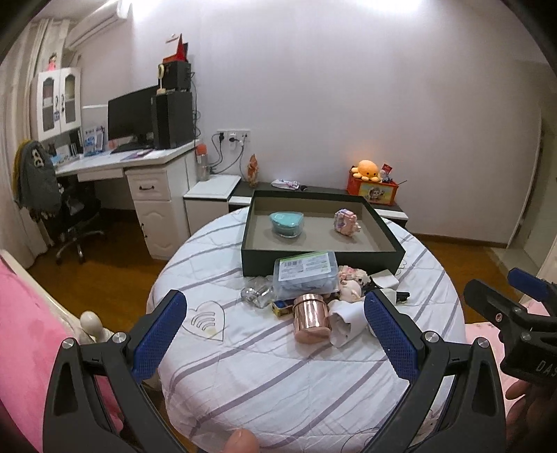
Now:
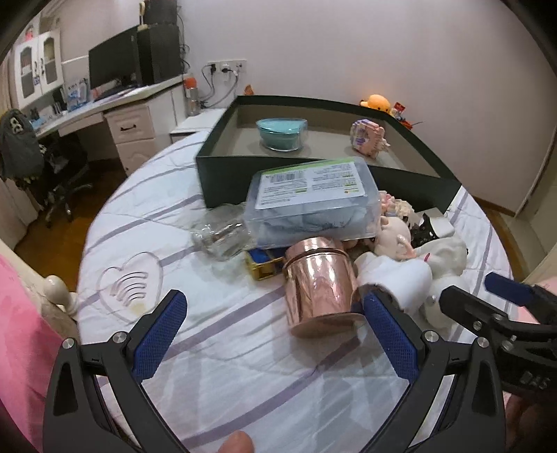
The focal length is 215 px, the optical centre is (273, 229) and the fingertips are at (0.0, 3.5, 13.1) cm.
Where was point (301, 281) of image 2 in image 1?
[300, 314]
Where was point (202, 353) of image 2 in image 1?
[251, 350]
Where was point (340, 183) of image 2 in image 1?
[320, 266]
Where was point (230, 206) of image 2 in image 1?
[262, 278]
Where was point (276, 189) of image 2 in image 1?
[288, 270]
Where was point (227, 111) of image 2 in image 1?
[250, 208]
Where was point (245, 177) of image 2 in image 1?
[270, 261]
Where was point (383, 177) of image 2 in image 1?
[347, 257]
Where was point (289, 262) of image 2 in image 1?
[294, 306]
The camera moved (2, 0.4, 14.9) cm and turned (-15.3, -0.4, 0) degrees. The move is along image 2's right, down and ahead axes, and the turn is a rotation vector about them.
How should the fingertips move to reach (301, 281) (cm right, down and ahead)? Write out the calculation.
In image 1: (300, 314)
Lens distortion: too large to triangulate
Estimated depth ≈ 11.6 cm
Right of the camera = (x - centre x) * depth / focal length = (301 - 273) * 11.6 / 215 = 1.5 cm
Down from the camera = (y - centre y) * depth / focal length = (281 - 229) * 11.6 / 215 = 2.8 cm
From the fingertips = (right, down, depth) - fingertips = (1.5, 2.8, 11.6) - (0.0, 3.5, 13.1) = (1.5, -0.7, -1.5) cm
Between the fingers? yes
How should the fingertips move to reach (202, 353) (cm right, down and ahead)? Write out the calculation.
In image 1: (251, 350)
Lens distortion: large, but it mostly cancels out here
Corrected for the turn = (251, 350) rotated by (15.3, 0.4, 0) degrees = (255, 283)
Disparity in y = 283 - 353 = -70 px
Pixels from centre = 283 - 229 = 54 px
Depth = (focal length * move down - pixels from centre * move ahead) / disparity = (215 * 0.4 - 54 * 14.9) / (-70) = (86 - 804.6) / (-70) = -718.6 / (-70) = 10.3 cm
Right of the camera ≈ -4.1 cm
Down from the camera ≈ 7.1 cm
From the fingertips = (right, down, depth) - fingertips = (-4.1, 7.1, 10.3) - (0.0, 3.5, 13.1) = (-4.1, 3.6, -2.8) cm
Between the fingers? no
